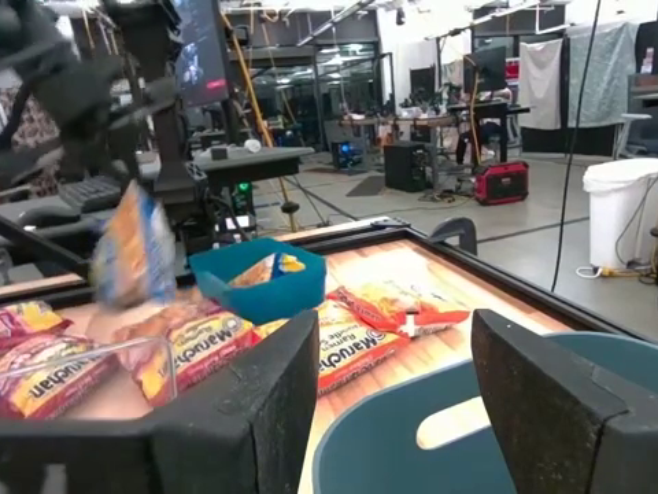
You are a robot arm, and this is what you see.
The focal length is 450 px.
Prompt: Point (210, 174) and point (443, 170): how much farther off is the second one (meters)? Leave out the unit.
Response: 3.39

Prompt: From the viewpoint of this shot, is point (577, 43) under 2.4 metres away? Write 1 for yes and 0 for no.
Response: 0

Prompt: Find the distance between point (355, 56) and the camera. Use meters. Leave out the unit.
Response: 5.14

